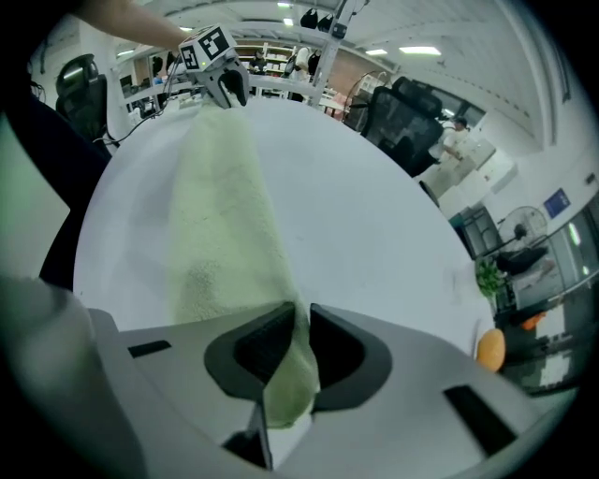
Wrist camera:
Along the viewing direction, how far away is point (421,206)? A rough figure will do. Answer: 0.25 meters
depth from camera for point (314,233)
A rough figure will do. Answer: 0.15 meters
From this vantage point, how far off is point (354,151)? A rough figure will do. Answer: 0.29 meters
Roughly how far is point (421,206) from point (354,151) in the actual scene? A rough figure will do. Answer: 0.20 meters
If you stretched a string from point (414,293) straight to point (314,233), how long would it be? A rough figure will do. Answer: 0.15 meters
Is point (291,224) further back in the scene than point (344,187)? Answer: No
